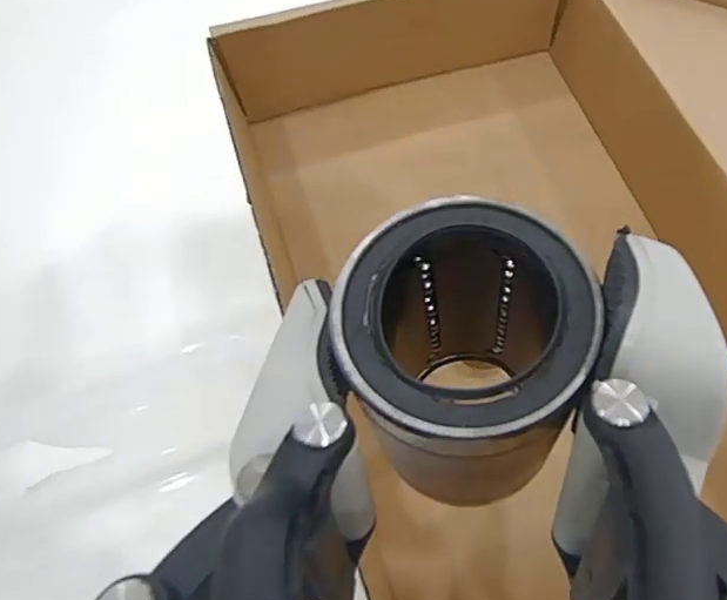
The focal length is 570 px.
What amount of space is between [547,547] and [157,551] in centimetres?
17.1

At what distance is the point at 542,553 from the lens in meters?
0.243

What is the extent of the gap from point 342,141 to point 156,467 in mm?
196

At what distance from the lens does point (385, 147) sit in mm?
336

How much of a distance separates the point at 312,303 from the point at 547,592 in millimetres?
197

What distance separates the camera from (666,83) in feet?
0.847

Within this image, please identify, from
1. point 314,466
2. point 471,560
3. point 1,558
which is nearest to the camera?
point 314,466

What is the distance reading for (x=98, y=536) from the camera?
27.6 centimetres

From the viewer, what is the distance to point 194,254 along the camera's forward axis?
0.329 metres

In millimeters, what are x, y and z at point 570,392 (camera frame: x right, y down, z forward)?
(35, 17, 95)

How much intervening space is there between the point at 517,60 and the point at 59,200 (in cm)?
28.4

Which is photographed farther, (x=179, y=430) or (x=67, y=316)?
(x=67, y=316)

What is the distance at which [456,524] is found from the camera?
0.253 m

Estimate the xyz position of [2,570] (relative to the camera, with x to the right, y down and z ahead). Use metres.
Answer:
(-0.154, 0.116, 0.275)

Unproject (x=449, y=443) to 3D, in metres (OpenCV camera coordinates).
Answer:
(0.014, 0.025, 0.097)

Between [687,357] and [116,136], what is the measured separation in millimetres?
358

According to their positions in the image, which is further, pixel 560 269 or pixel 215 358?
pixel 215 358

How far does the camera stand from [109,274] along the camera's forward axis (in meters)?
0.329

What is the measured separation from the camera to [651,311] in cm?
9.3

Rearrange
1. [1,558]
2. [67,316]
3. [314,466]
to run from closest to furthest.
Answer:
[314,466]
[1,558]
[67,316]

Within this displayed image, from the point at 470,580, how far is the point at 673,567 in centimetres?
20.3

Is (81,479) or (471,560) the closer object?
(471,560)

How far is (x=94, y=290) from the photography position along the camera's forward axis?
0.326m
